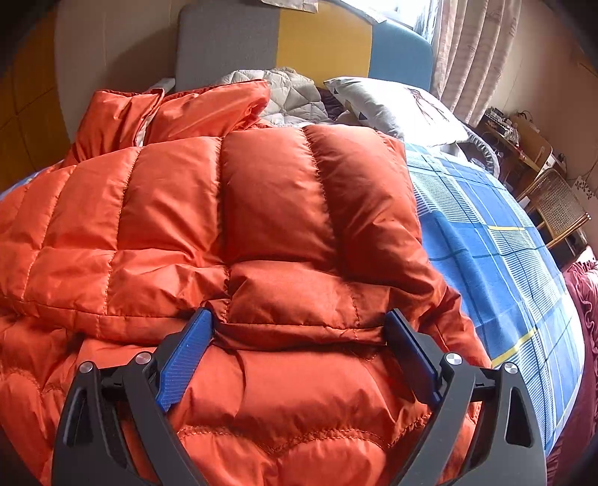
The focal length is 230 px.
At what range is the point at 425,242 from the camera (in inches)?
7.71

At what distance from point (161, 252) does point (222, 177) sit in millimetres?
62

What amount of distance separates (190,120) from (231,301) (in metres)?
0.180

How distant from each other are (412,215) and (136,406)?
0.176m

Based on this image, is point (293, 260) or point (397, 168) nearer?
point (293, 260)

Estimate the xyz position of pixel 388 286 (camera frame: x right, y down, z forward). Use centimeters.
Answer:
(5.3, 2.1, 12.5)

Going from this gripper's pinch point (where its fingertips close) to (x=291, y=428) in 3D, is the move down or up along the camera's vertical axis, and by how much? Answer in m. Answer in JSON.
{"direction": "down", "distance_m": 0.037}

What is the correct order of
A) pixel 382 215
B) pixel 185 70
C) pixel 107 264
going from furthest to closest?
pixel 185 70, pixel 382 215, pixel 107 264

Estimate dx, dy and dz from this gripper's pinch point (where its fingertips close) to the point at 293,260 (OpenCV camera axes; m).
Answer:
(-0.003, -0.031, 0.001)

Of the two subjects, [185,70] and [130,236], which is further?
[185,70]

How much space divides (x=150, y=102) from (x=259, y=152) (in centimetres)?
15.5

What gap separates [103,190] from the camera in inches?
4.35

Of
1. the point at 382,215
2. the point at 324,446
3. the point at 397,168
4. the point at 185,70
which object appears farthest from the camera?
the point at 185,70

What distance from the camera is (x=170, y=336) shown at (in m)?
0.081

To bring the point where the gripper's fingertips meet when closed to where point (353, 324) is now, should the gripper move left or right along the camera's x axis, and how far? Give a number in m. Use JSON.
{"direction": "right", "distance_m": 0.027}

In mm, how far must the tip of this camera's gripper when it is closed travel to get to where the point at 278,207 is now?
63

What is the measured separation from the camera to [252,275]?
11.9 centimetres

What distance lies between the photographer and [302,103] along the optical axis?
2.059 ft

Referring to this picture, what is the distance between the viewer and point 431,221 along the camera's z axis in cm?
20.8

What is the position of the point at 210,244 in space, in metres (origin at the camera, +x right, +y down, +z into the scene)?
(-0.051, -0.004, 0.131)

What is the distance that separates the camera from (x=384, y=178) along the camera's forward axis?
0.147m

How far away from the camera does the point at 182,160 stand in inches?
5.28

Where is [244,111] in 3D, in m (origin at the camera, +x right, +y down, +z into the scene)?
(-0.055, -0.146, 0.205)

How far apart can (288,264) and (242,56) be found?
34.01 inches

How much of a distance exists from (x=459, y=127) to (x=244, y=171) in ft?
2.987

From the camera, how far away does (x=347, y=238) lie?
0.441ft

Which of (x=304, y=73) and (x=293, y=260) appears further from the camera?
(x=304, y=73)
